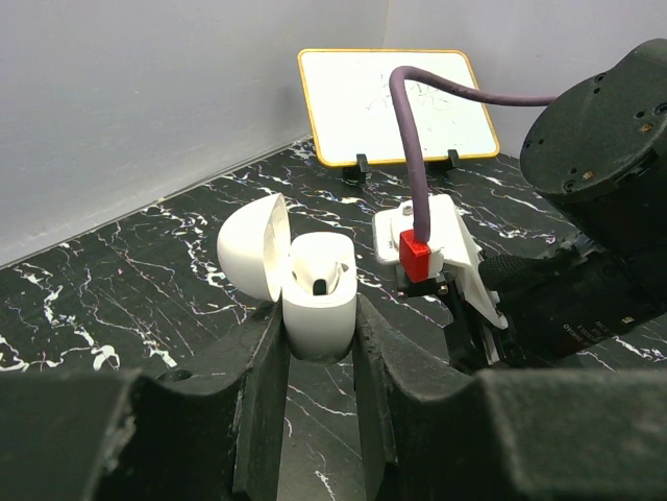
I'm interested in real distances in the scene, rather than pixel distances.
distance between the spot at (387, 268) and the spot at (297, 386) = 17 centimeters
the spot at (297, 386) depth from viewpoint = 32 centimeters
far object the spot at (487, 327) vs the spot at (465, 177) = The spot at (465, 177)
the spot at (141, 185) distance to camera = 54 centimeters
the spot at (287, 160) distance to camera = 65 centimeters
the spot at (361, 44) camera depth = 78 centimeters
